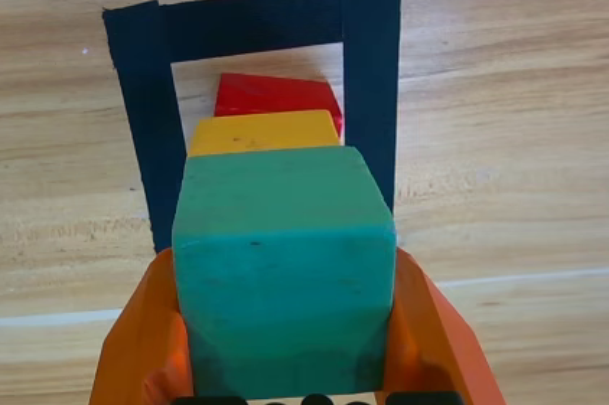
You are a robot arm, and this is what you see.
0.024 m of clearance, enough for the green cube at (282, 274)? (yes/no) no
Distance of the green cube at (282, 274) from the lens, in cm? It's 10.8 cm away.
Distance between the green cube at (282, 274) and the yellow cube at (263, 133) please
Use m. ~0.061 m
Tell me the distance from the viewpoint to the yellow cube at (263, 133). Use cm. Maybe 15.7 cm.
